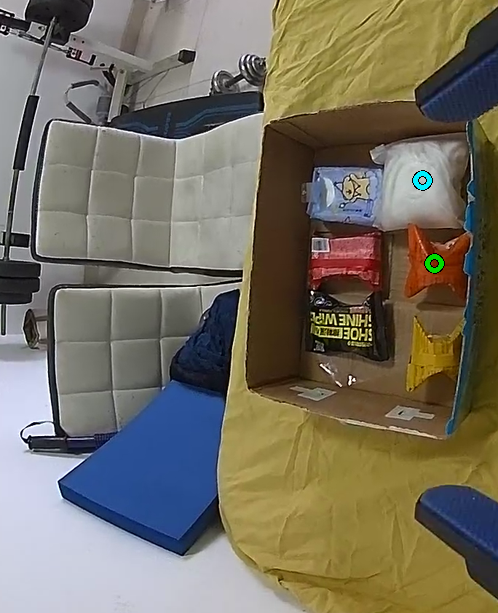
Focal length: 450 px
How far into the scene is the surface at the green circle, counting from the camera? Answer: Approximately 445mm
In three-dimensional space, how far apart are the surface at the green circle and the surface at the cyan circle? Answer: Approximately 93mm
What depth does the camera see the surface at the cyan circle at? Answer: Approximately 447mm
